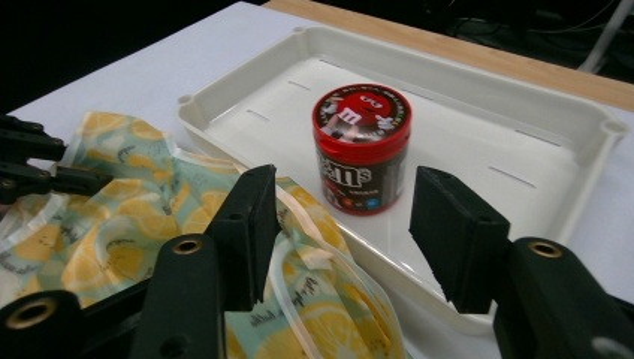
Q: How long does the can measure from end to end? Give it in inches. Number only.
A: 3.6
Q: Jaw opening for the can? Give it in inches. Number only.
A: 2.2
